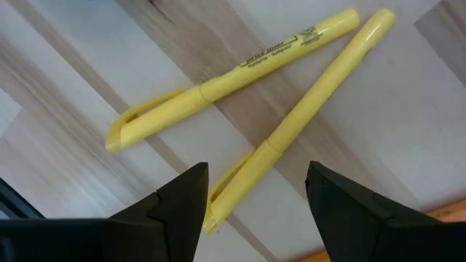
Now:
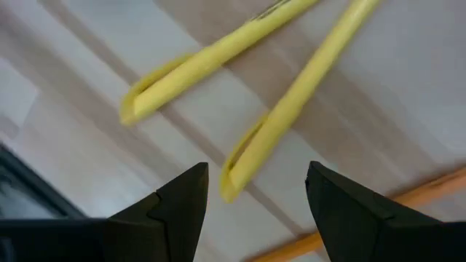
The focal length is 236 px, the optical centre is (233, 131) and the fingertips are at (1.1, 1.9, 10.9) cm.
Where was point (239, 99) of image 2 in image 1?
[224, 135]
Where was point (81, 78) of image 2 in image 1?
[68, 101]
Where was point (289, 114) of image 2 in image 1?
[274, 152]
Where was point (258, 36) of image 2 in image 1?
[246, 81]
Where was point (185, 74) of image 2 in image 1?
[175, 108]
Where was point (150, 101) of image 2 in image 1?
[138, 130]
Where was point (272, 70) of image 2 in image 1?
[258, 111]
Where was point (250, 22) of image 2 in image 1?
[240, 68]
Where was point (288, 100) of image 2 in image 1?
[275, 139]
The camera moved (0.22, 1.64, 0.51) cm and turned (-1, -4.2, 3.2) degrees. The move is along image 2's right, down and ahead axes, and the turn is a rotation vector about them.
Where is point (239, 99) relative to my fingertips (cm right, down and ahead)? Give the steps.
Match in image 1: (224, 135)
Lens distortion: small
With the camera's turn undone = (224, 135) rotated by (1, 4.2, -3.2) degrees = (241, 131)
Disparity in y = 131 − 99 = 32 px
Pixels from centre = 131 − 131 = 0 px
Depth = (focal length × move down − pixels from centre × move ahead) ÷ disparity = (236 × 1.64 − 0 × 0.51) ÷ 32 = (387.04 − 0) ÷ 32 = 387.04 ÷ 32 = 12.1 cm
Right of the camera = (x − centre x) × depth ÷ focal length = (239 − 233) × 12.1 ÷ 236 = 0.3 cm
Down from the camera = (y − centre y) × depth ÷ focal length = (99 − 131) × 12.1 ÷ 236 = -1.6 cm
From the fingertips = (right, down, depth) − fingertips = (0.3, -1.6, 12.1) − (1.1, 1.9, 10.9) = (-0.8, -3.5, 1.2) cm
Between the fingers? no
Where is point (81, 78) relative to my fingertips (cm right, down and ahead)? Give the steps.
Match in image 1: (68, 101)
Lens distortion: small
With the camera's turn undone = (68, 101) rotated by (1, 4.2, -3.2) degrees = (91, 107)
Disparity in y = 107 − 78 = 29 px
Pixels from centre = 107 − 131 = -24 px
Depth = (focal length × move down − pixels from centre × move ahead) ÷ disparity = (236 × 1.64 − (-24) × 0.51) ÷ 29 = (387.04 − (-12.24)) ÷ 29 = 399.28 ÷ 29 = 13.8 cm
Right of the camera = (x − centre x) × depth ÷ focal length = (81 − 233) × 13.8 ÷ 236 = -8.9 cm
Down from the camera = (y − centre y) × depth ÷ focal length = (78 − 131) × 13.8 ÷ 236 = -3.1 cm
From the fingertips = (right, down, depth) − fingertips = (-8.9, -3.1, 13.8) − (1.1, 1.9, 10.9) = (-10.0, -5.0, 2.9) cm
Between the fingers? no
